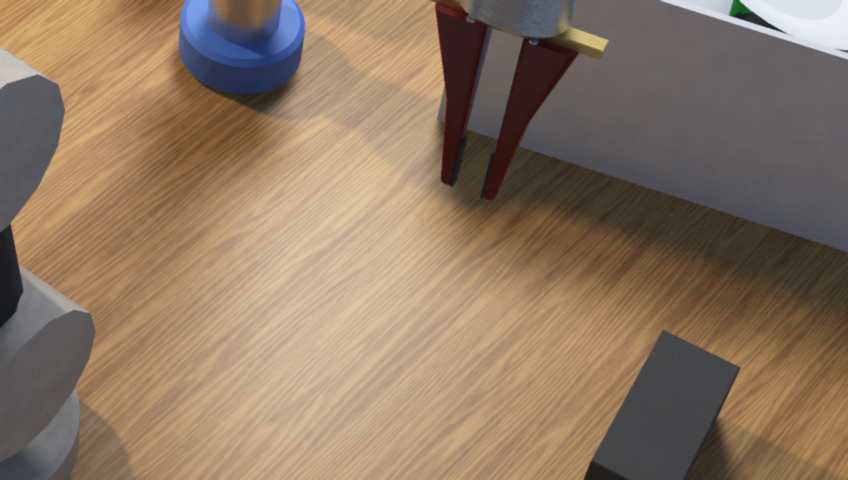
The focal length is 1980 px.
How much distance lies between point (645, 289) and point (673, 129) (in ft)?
0.361

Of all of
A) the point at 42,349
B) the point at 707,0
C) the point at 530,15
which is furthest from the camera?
the point at 707,0

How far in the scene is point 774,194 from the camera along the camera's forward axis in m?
1.353

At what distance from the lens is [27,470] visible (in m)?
1.132

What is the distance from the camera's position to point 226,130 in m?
1.361

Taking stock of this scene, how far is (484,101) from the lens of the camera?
1368mm

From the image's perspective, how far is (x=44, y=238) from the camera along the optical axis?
1.281 meters

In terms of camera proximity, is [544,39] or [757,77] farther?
[757,77]

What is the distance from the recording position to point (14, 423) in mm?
1082

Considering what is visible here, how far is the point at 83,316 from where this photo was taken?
3.554 feet

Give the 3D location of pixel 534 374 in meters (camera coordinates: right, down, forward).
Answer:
(0.071, 0.086, 1.269)

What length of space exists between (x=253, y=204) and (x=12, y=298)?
309mm

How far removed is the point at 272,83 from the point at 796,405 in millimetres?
421

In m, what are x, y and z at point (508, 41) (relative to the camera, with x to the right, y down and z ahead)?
(0.056, -0.133, 1.320)

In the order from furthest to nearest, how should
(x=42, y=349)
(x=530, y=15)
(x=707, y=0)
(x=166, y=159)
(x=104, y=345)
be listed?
(x=707, y=0) → (x=166, y=159) → (x=104, y=345) → (x=42, y=349) → (x=530, y=15)

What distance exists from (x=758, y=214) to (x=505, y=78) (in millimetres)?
201

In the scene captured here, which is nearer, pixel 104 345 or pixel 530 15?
pixel 530 15

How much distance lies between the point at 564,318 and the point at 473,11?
352mm

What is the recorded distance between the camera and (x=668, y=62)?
1292 millimetres

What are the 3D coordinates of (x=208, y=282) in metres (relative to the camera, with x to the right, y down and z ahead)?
(-0.139, 0.027, 1.278)

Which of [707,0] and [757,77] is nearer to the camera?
[757,77]

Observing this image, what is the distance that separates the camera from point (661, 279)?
4.376 ft

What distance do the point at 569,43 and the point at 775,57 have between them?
0.296 meters
